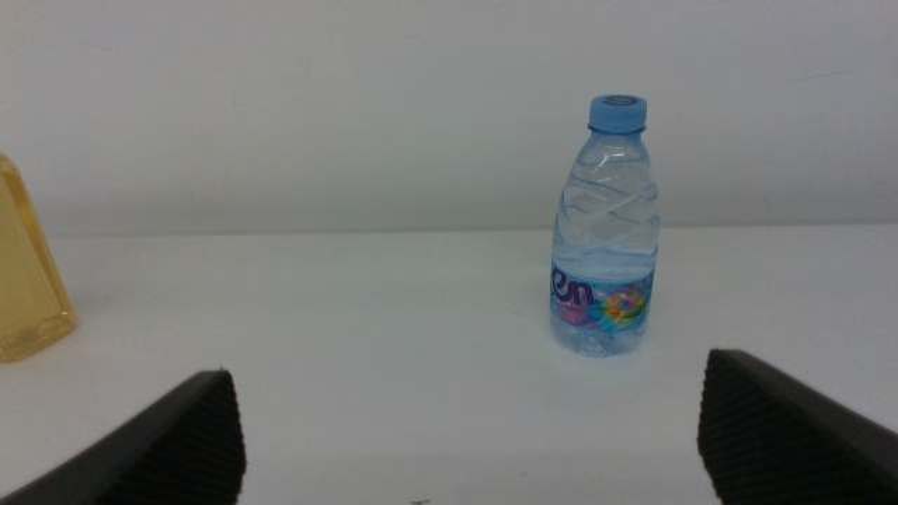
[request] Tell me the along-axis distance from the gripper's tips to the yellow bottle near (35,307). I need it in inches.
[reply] 12.1 in along the approach axis.
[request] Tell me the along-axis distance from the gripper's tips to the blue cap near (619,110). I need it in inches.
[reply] 10.3 in along the approach axis.
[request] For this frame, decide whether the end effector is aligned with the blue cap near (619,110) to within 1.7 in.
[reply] no
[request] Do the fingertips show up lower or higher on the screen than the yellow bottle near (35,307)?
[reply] In the image, the fingertips appear lower than the yellow bottle near (35,307).
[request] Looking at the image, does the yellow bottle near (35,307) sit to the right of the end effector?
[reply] no
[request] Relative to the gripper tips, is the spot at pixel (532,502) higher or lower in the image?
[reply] The spot at pixel (532,502) is lower in the image.
